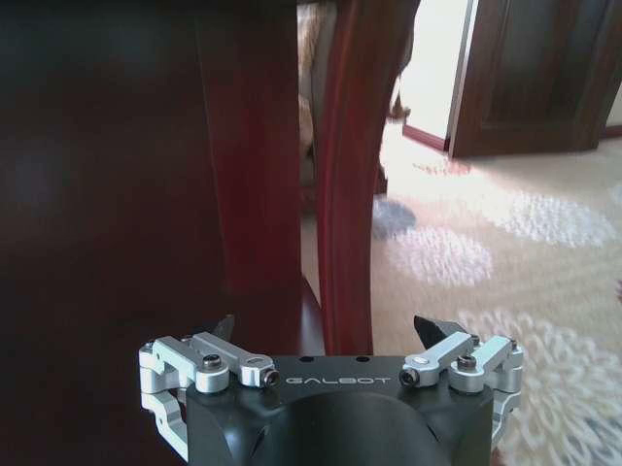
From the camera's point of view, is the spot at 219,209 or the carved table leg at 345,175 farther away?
spot at 219,209
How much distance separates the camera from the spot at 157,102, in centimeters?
67.9
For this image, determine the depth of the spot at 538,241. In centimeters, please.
122.5
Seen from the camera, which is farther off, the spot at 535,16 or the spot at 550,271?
spot at 535,16
